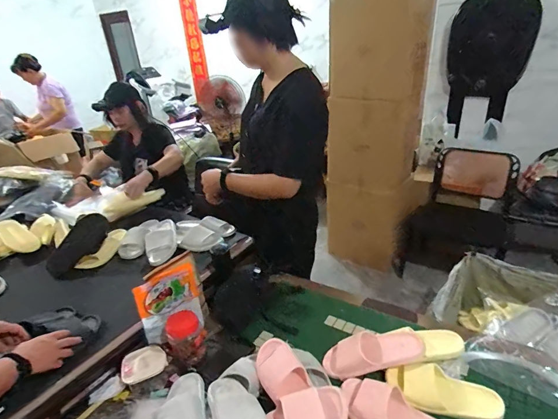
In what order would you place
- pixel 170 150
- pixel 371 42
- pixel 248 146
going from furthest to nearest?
pixel 371 42, pixel 170 150, pixel 248 146

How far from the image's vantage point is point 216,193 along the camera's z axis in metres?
1.209

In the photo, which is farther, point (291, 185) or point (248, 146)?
point (248, 146)

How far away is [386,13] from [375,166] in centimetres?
85.4

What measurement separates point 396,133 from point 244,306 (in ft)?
4.949

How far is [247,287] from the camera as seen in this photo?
114.4 centimetres

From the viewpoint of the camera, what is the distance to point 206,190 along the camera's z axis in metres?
1.173

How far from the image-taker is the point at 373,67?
6.213 feet

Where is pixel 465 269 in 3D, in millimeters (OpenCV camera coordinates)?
(643, 208, 1169)

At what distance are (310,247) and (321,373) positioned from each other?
635mm

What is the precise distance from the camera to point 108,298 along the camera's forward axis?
1.142m

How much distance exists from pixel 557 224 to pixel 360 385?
160.5cm

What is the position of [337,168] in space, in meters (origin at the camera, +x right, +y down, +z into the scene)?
(0.389, -0.270, 2.268)

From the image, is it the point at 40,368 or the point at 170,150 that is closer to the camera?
the point at 40,368

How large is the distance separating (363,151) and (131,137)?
1.356 meters

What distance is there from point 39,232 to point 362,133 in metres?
1.737

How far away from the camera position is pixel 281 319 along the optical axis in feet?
3.409

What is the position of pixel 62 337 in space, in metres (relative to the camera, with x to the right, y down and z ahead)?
(-0.517, 0.306, 0.816)

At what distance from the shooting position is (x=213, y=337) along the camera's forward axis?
0.994 metres

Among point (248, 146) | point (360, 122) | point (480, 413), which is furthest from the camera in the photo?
point (360, 122)

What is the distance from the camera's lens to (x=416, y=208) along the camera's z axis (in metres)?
2.154

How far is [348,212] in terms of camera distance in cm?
233.5

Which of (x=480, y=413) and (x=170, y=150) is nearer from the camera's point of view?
(x=480, y=413)
